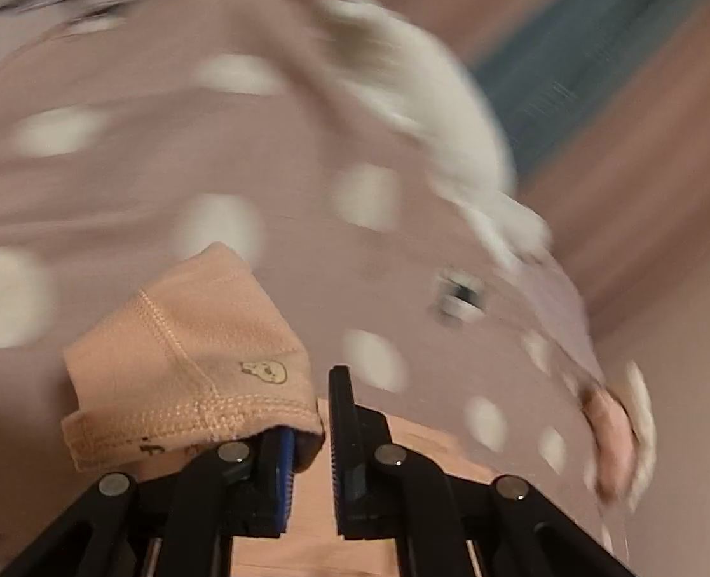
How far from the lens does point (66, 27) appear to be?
0.873 feet

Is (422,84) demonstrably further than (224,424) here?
Yes

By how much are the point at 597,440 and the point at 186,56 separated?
89.1 centimetres

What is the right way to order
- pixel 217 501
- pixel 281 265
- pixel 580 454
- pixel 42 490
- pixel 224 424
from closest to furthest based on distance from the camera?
pixel 217 501, pixel 224 424, pixel 42 490, pixel 281 265, pixel 580 454

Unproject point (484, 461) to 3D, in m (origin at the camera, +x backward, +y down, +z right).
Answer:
(-0.440, 0.216, 0.165)

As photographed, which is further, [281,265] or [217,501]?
[281,265]

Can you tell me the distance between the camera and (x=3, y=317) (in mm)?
162

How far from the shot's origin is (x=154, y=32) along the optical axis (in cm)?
29.1

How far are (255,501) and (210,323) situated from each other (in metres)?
0.07

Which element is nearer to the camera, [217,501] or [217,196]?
[217,501]

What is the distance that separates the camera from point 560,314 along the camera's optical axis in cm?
93.4

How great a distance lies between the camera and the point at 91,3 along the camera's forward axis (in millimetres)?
342

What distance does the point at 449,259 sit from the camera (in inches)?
20.09

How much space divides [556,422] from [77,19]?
89.0 centimetres

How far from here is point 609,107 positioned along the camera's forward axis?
988 mm

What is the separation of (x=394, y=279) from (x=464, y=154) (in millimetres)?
247

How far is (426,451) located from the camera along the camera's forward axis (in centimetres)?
37.4

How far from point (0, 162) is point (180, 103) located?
16.9 cm

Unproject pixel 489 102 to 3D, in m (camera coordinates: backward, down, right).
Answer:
(-1.080, -0.577, 0.434)

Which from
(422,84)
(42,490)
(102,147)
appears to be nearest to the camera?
(42,490)

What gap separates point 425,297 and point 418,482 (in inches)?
16.68

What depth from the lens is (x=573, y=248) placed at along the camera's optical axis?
1297 mm

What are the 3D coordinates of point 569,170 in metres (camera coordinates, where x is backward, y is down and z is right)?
(-1.143, -0.391, 0.734)
